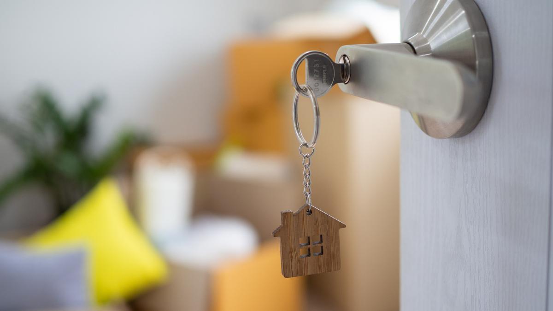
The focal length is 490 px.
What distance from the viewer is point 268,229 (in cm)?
228

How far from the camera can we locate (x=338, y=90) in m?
2.21

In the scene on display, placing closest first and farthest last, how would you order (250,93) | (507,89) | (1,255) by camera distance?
(507,89)
(1,255)
(250,93)

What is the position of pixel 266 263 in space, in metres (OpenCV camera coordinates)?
(-0.04, 0.43, 1.96)

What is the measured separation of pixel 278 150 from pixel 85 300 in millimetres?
1556

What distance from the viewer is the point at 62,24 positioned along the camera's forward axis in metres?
2.73

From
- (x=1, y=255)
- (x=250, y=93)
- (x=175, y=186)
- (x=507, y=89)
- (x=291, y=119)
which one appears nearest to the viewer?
(x=507, y=89)

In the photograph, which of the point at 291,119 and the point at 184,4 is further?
the point at 184,4

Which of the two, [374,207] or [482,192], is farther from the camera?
[374,207]

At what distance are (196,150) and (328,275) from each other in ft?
3.94

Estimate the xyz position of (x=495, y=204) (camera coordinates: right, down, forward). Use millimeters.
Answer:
(105, 24, 238)

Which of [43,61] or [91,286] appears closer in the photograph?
[91,286]

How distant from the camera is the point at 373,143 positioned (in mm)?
2189

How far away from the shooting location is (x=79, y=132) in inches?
103

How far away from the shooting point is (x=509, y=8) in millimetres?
216

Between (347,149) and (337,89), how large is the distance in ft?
0.96

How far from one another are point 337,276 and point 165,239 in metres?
0.82

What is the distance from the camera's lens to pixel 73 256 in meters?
1.66

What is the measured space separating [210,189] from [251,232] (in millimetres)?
444

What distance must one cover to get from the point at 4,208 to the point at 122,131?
29.8 inches

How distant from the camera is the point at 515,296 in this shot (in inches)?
9.0

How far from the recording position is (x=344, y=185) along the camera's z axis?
219cm

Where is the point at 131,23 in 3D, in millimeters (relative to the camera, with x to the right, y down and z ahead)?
(-865, -784, 2938)
